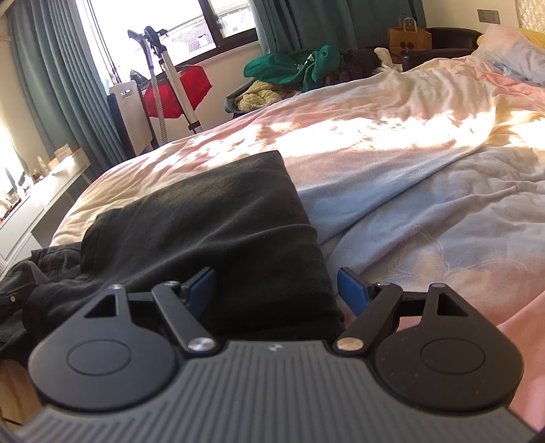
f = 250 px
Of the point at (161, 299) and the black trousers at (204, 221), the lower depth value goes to the point at (161, 299).
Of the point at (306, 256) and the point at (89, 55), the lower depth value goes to the point at (306, 256).
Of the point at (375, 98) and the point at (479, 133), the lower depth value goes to the point at (479, 133).
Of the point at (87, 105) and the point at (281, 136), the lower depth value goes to the point at (281, 136).
